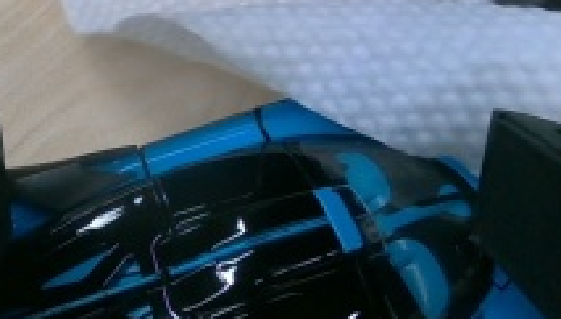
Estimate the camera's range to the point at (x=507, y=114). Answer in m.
0.087
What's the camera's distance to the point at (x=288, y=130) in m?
0.113
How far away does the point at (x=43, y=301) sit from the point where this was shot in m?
0.077
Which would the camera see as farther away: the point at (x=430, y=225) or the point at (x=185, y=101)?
point at (x=185, y=101)
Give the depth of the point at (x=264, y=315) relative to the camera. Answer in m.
0.086
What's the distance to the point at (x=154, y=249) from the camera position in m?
0.088
